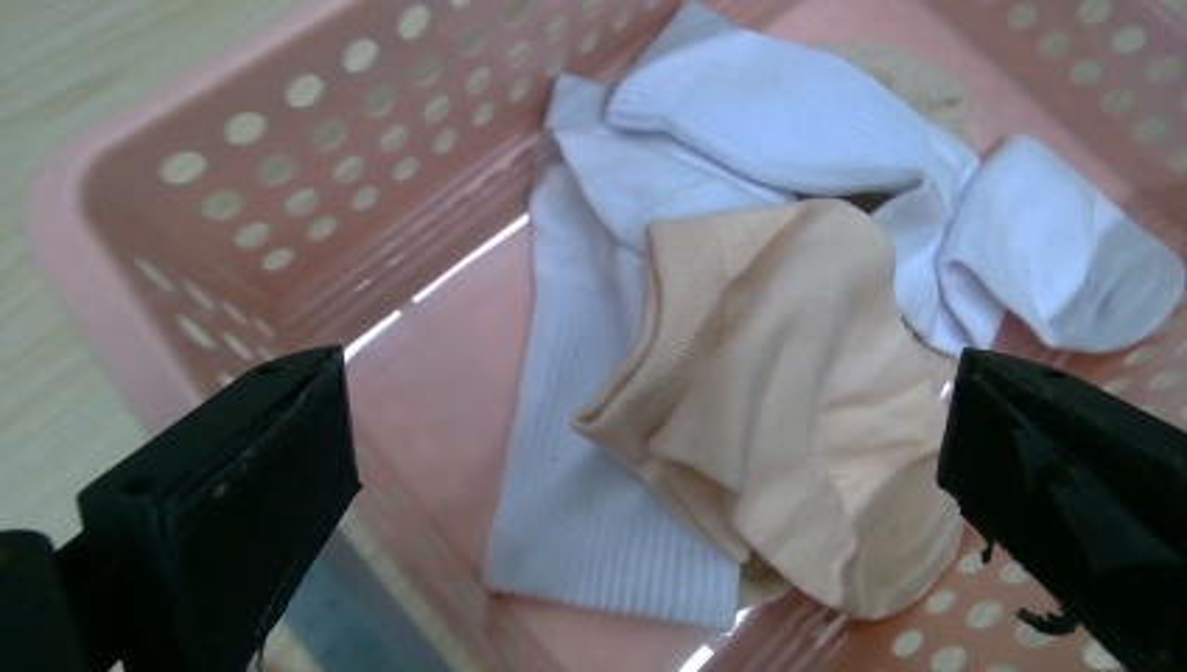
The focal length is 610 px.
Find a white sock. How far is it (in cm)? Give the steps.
Position in the image: (1048, 253)
Opposite edges: (965, 204), (1130, 343)
Size in the image = sqrt((1130 - 965)^2 + (343 - 204)^2) = 216 px
Actual size: about 6.8 cm
Depth = focal length * actual size / size in the image = 610 * 6.8 / 216 = 19.2 cm
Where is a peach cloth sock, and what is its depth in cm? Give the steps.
Position in the image: (768, 410)
Opposite edges: (723, 548), (882, 230)
Size in the image = sqrt((882 - 723)^2 + (548 - 230)^2) = 356 px
Actual size: about 9.1 cm
Depth = focal length * actual size / size in the image = 610 * 9.1 / 356 = 15.6 cm
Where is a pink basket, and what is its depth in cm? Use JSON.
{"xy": [253, 219], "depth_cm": 15.2}
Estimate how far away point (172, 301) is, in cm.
12.0
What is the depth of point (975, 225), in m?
0.198
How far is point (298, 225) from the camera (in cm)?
16.6
